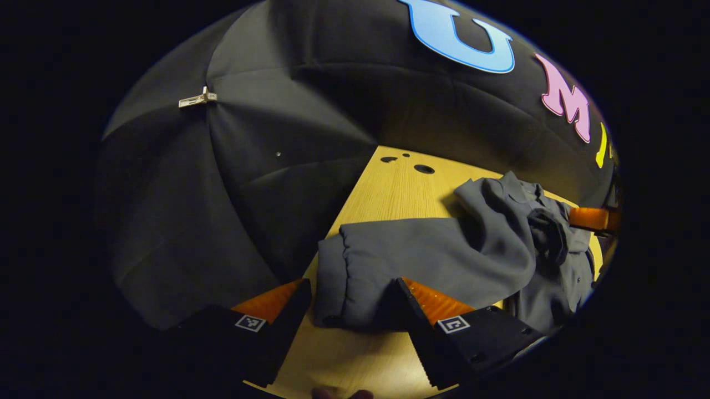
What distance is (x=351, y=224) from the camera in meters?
0.216

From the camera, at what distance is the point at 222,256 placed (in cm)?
36.9

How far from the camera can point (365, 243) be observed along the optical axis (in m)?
0.190

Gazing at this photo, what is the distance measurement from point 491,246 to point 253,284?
623 mm

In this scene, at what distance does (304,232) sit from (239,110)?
470 millimetres

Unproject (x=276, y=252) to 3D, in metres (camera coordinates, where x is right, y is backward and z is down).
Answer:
(-0.259, -0.532, 0.189)

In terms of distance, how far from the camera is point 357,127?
1.571 feet

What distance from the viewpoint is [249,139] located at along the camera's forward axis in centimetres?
36.8

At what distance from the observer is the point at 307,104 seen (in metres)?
0.391

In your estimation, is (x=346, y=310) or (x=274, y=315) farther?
(x=346, y=310)

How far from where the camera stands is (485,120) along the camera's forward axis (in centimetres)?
33.2

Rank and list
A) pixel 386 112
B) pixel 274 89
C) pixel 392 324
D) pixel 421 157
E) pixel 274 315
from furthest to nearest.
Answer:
pixel 421 157 → pixel 386 112 → pixel 274 89 → pixel 392 324 → pixel 274 315

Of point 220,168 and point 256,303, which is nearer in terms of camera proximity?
point 256,303

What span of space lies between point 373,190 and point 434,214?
119 millimetres

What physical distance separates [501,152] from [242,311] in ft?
2.161

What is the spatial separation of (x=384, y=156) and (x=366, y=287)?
413 millimetres

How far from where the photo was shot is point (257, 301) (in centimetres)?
8.7

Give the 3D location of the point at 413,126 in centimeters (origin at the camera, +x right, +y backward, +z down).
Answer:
(16.7, -43.7, -24.6)

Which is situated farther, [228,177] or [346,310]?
[228,177]

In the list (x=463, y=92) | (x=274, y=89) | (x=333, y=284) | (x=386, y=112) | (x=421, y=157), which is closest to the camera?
(x=333, y=284)

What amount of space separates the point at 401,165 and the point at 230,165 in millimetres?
437

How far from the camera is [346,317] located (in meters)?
0.119

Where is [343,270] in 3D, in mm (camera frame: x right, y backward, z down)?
(-10, -161, 75)
